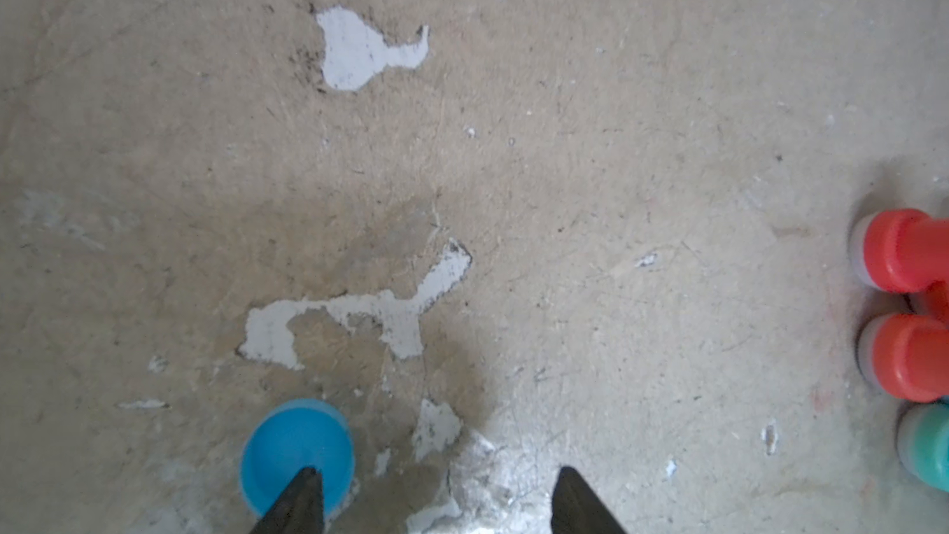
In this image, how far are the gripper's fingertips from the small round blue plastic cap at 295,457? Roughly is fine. 3 cm.
